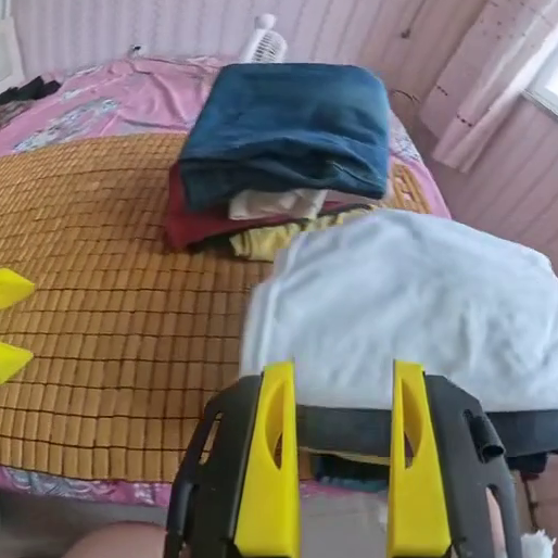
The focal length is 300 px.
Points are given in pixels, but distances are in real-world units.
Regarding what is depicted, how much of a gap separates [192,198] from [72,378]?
1.071ft

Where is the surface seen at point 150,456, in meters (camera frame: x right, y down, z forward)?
(-0.181, 0.216, 0.342)

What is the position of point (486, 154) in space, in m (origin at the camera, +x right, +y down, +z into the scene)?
(1.014, -0.722, 1.327)

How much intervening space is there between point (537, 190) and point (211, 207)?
52.49 inches

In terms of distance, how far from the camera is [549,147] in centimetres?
95.8

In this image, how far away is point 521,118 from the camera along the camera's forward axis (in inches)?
43.68

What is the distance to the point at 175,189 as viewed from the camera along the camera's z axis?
22.59 inches

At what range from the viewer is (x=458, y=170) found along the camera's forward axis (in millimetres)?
1521

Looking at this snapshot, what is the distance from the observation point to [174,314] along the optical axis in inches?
19.10

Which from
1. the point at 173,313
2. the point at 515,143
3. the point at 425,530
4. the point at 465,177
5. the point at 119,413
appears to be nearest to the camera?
the point at 425,530

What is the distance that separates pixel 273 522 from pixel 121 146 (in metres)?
1.007

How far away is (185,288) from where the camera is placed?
1.704ft

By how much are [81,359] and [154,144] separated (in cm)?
64.4

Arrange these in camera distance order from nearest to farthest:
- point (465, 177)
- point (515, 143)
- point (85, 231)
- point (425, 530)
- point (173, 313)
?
point (425, 530)
point (173, 313)
point (85, 231)
point (515, 143)
point (465, 177)

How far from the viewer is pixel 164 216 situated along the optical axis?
63.3 centimetres

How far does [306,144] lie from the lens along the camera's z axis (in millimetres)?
392

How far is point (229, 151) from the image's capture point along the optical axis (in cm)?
42.6

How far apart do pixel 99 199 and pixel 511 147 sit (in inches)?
64.53

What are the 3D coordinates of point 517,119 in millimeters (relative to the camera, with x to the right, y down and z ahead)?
(1069, -875, 1133)

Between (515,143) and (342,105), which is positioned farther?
(515,143)

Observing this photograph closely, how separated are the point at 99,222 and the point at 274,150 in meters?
0.424

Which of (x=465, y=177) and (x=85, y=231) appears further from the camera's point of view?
(x=465, y=177)
